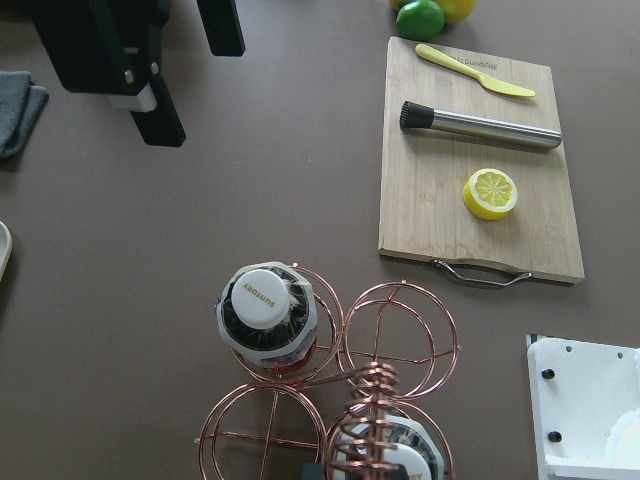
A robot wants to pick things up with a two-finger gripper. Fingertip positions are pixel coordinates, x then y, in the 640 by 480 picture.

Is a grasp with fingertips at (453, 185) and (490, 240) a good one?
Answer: No

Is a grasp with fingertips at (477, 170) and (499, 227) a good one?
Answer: Yes

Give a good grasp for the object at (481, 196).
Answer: [[460, 175], [513, 220]]

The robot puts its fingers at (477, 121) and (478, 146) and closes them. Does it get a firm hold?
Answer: Yes

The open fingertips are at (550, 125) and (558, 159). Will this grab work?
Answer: No

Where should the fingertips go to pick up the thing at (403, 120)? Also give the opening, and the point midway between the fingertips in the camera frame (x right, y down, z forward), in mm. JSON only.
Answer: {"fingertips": [[470, 113], [473, 153]], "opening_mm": 64, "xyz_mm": [190, -139, 586]}

